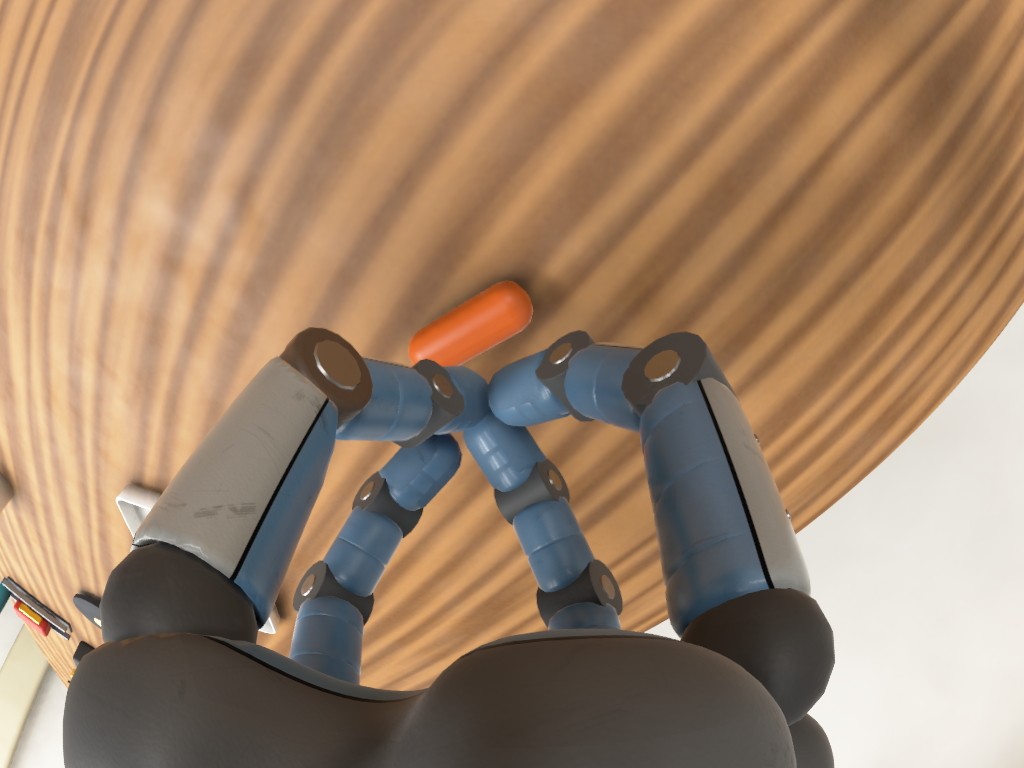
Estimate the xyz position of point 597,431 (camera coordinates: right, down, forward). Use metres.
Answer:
(0.054, 0.030, 0.287)

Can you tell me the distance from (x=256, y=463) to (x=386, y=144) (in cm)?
18.3

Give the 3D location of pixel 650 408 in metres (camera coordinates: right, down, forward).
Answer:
(0.028, 0.005, 0.090)

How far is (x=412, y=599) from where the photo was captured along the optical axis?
0.388 metres

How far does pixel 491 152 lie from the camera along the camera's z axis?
19.9 centimetres

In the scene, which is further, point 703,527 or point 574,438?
point 574,438

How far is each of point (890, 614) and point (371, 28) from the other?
1.043 metres

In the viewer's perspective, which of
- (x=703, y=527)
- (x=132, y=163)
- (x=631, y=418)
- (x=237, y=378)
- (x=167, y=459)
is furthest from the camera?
(x=167, y=459)

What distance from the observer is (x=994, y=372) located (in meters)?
0.583

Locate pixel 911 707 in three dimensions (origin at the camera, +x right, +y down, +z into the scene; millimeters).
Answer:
(674, 546, 432)

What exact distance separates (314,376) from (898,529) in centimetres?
101.4

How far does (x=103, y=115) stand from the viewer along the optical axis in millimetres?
162

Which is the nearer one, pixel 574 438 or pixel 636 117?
pixel 636 117

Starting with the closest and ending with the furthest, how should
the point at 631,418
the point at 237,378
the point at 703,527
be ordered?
1. the point at 703,527
2. the point at 631,418
3. the point at 237,378

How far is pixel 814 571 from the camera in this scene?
0.766 m

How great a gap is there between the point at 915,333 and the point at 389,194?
0.367m

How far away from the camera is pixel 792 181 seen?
203 millimetres

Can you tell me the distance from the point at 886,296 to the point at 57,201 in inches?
22.02

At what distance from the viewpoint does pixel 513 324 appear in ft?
0.720

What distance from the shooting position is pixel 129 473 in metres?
0.307

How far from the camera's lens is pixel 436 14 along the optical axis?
161 millimetres

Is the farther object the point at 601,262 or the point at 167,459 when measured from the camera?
the point at 167,459

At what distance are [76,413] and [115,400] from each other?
68 millimetres
